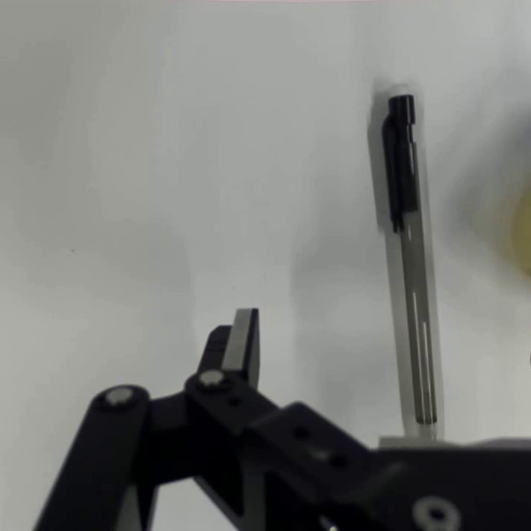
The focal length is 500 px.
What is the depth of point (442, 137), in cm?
18.1
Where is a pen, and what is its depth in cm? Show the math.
Position in the image: (402, 119)
Endpoints: (396, 96), (421, 425)
Apparent span = √((421 - 396)² + (425 - 96)²) = 330 px
True span ≈ 12.4 cm
Depth = focal length · true span / apparent span = 500 · 12.4 / 330 = 18.8 cm
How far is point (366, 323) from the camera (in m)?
0.188
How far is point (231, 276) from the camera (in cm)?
17.9
